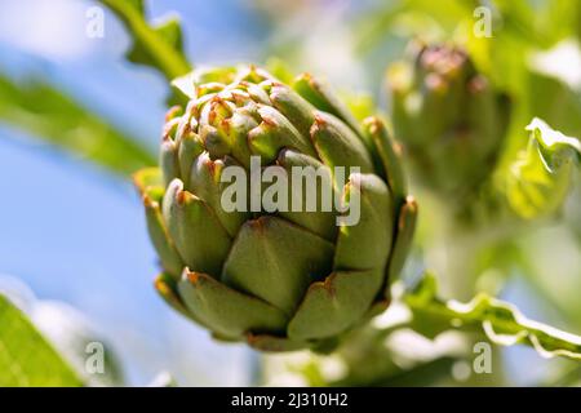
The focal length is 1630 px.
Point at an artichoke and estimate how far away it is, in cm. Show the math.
Location: (264, 241)
Opposite edges: (202, 71), (338, 340)
Apparent size = √((338 − 202)² + (340 − 71)²) = 301 px
True size ≈ 9.5 cm
Depth = focal length × true size ÷ apparent size = 1630 × 9.5 ÷ 301 = 51.4 cm
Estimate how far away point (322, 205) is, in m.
0.51
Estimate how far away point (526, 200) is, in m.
0.57
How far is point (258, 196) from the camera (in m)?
0.50
